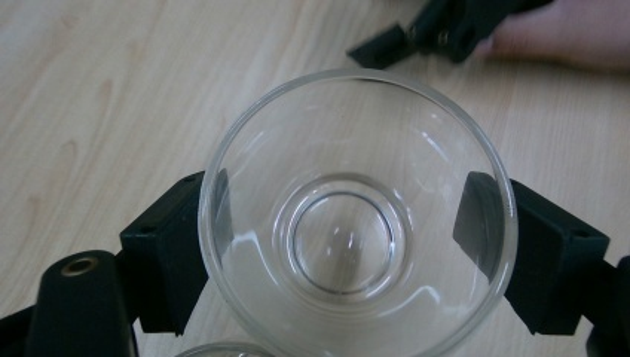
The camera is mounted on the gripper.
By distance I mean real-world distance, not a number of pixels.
> how far is it the spot at pixel (190, 249) to the spot at pixel (540, 37)
A rough figure will do.
~21 cm
> how far is it the spot at pixel (118, 223) to the spot at pixel (456, 30)
A rough figure will do.
~22 cm
> how far is it the spot at pixel (115, 211) to the spot at pixel (507, 164)
A rough figure will do.
~25 cm
> Of the spot at pixel (115, 211) and the spot at pixel (190, 249), which has the smaller depth?
the spot at pixel (190, 249)
